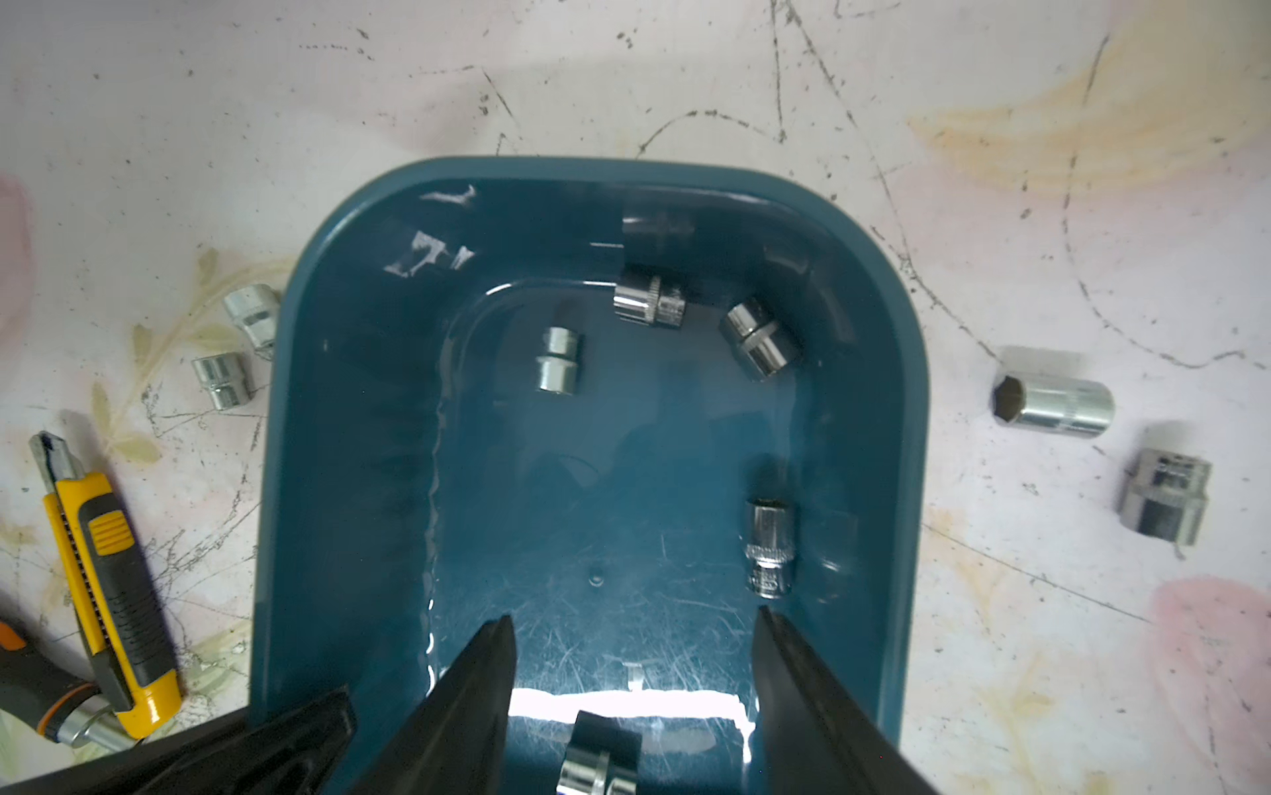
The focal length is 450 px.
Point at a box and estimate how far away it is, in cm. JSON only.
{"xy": [596, 464], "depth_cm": 18.0}
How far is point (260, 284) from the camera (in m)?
0.193
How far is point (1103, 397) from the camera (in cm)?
14.0
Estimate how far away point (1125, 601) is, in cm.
16.2
